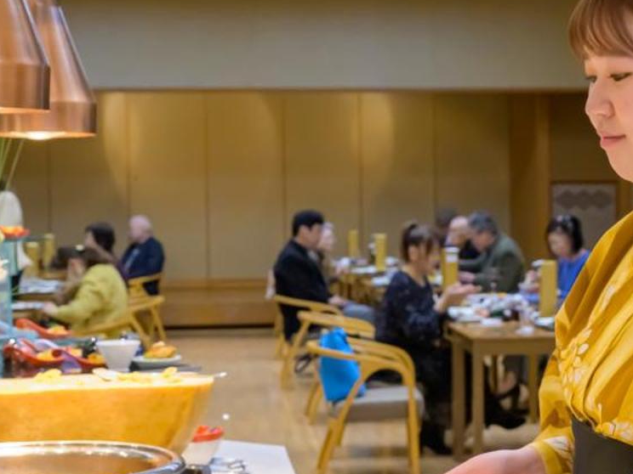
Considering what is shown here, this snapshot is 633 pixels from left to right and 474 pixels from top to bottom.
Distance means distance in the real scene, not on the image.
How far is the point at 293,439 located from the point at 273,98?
9234 millimetres

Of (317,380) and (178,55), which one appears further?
(178,55)

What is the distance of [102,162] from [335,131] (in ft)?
8.54

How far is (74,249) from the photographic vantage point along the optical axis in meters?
14.9

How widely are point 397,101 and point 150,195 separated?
297 cm

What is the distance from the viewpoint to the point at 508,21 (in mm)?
13920

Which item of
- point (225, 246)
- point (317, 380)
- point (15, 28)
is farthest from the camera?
point (225, 246)

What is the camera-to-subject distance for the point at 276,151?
684 inches

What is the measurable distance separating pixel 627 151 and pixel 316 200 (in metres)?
15.6

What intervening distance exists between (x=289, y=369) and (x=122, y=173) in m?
5.99

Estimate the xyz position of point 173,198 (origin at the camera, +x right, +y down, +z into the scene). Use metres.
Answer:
(-1.59, -0.43, 17.35)

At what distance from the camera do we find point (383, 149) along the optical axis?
57.0 ft

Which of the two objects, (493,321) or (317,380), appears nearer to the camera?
(493,321)

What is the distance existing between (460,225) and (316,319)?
130 inches

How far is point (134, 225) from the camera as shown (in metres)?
15.4

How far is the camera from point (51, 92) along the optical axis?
332cm

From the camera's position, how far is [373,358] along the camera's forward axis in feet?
24.0

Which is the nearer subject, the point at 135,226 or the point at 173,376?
the point at 173,376

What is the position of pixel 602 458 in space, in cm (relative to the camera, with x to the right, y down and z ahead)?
(34, 26, 176)

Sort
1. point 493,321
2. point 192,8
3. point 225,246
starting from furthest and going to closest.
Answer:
point 225,246 > point 192,8 > point 493,321

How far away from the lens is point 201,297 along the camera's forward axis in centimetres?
1719

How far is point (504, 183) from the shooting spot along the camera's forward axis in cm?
1729

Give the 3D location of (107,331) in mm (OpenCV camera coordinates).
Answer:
(-1298, 597, 9723)
